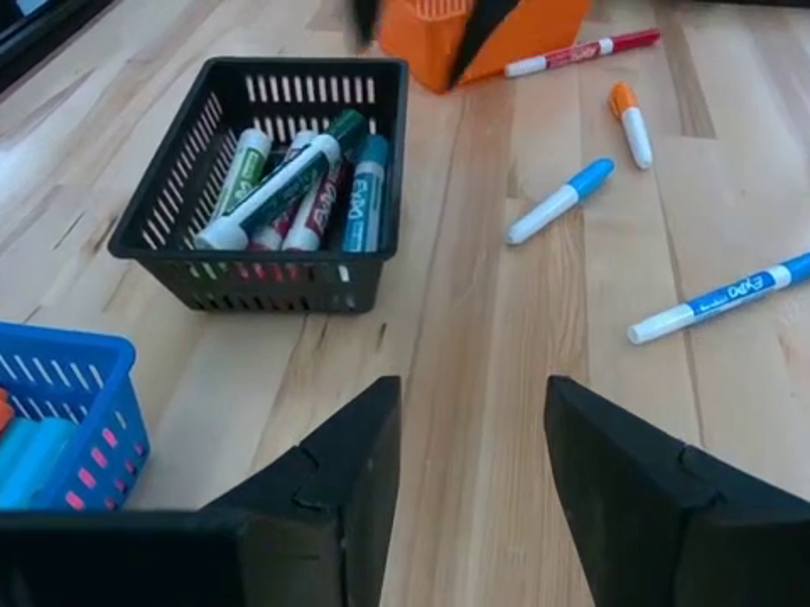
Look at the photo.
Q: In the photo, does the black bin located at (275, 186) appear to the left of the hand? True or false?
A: True.
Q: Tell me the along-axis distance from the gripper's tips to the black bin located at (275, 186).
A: 16.6 cm from the fingertips.
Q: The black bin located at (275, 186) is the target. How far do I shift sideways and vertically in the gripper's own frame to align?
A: Shift 8.2 cm to the left and 2.2 cm up.
